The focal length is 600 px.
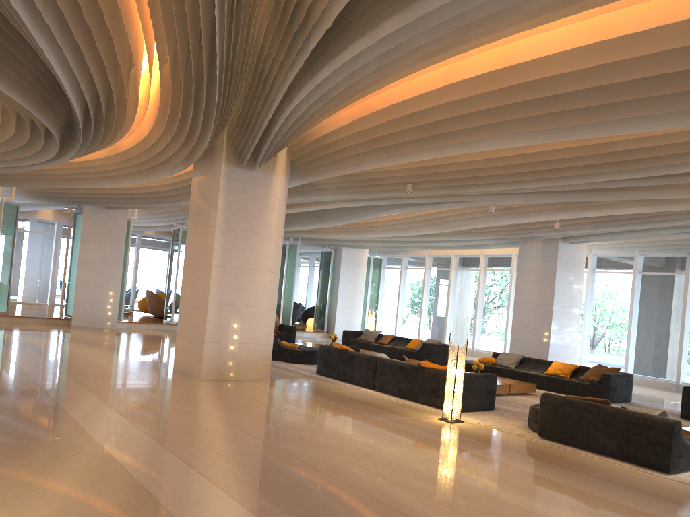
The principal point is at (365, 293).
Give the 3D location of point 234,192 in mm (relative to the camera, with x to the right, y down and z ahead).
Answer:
(-2159, -1656, 9810)

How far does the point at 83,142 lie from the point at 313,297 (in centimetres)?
1929

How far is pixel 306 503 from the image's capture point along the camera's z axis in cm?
440

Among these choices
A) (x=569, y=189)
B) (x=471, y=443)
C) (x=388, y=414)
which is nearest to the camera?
(x=471, y=443)

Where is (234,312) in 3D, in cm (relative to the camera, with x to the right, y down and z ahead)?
(-218, 33, 991)

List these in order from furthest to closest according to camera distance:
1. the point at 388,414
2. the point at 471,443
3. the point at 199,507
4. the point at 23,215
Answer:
the point at 23,215
the point at 388,414
the point at 471,443
the point at 199,507

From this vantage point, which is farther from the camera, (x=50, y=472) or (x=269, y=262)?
(x=269, y=262)

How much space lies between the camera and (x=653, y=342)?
622 inches

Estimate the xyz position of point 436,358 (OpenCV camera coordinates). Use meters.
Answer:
(1.87, 1.72, 15.66)

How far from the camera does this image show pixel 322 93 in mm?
6072

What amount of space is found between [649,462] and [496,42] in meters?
4.60

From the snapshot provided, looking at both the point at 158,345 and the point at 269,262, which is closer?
the point at 269,262

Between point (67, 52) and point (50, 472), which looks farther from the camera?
point (67, 52)

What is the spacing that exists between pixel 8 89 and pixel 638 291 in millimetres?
15003

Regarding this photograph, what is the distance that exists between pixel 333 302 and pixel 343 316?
65 cm

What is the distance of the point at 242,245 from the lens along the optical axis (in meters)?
9.94

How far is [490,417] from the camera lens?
8660mm

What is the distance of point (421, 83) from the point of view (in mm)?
6758

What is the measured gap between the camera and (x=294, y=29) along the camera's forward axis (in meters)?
4.91

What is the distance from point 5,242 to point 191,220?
9.34m

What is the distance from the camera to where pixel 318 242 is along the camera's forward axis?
22.2 meters

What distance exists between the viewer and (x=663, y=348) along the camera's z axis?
15596 mm

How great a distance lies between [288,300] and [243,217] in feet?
40.6
